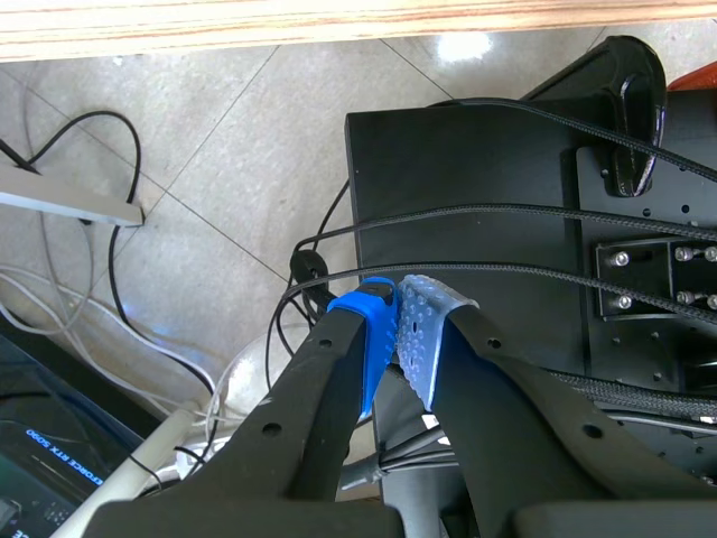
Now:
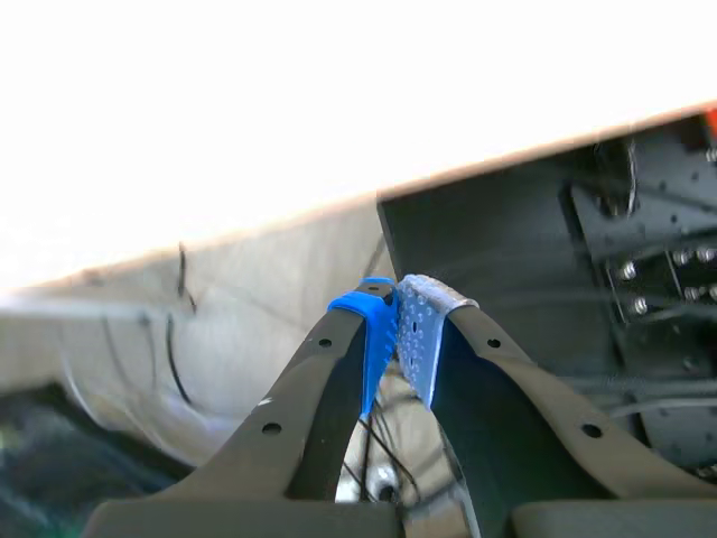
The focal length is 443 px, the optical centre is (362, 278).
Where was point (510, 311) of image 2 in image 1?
[476, 280]
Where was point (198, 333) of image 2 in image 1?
[146, 247]
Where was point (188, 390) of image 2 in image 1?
[126, 306]
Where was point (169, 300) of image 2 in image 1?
[117, 203]
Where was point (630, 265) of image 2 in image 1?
[624, 251]
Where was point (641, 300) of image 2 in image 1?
[626, 295]
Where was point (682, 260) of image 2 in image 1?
[685, 258]
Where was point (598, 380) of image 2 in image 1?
[558, 377]
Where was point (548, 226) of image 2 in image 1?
[541, 190]
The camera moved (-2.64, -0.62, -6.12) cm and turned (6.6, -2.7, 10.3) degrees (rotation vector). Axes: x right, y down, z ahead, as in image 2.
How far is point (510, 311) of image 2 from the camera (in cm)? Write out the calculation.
Same point in image 1: (476, 280)
Lens distortion: small
Corrected for the turn = (476, 280) rotated by (-6.6, 2.7, -10.3) degrees = (502, 309)
Shift in x = 502 - 510 = -8 px, too small to triangulate
Estimated depth: about 36.8 cm
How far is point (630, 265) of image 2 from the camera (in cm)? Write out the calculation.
Same point in image 1: (624, 251)
Lens distortion: small
Corrected for the turn = (624, 251) rotated by (-6.6, 2.7, -10.3) degrees = (646, 252)
Shift in x = 646 - 630 = 16 px
Pixels from centre = 646 - 362 = 284 px
Depth = (focal length * move right - pixels from centre * move ahead) / shift = (443 * (-2.64) - 284 * (-6.12)) / 16 = (-1169.52 - (-1738.08)) / 16 = 568.56 / 16 = 35.5 cm
